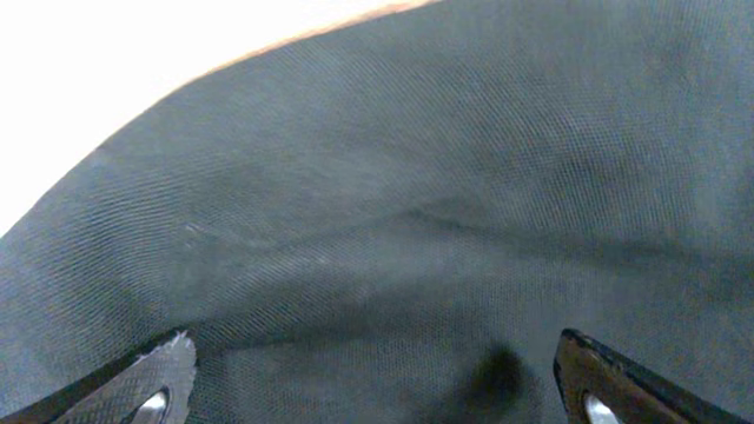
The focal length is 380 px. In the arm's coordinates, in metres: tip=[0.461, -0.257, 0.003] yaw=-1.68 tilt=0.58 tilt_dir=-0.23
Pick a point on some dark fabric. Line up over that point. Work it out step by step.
Dark fabric: at (449, 183)
Spot straight below the gripper: (370, 338)
Offset right in the image ~ 0.022 m
Offset up in the image ~ 0.045 m
Image right, in the arm's axes = (cos(yaw), sin(yaw)) = (cos(-1.68), sin(-1.68)) = (-0.109, -0.994)
Image up, in the arm's axes = (-sin(yaw), cos(yaw)) = (0.994, -0.109)
Move = offset right * image right + offset up * image up = 0.022 * (-0.109, -0.994) + 0.045 * (0.994, -0.109) = (0.042, -0.027) m
Target = tip + move = (0.461, -0.257) + (0.042, -0.027) = (0.503, -0.284) m
Distance to move = sqrt(0.042**2 + (-0.027)**2) = 0.050 m
Lined up already (within 0.02 m)? 0.050 >= 0.02, so no
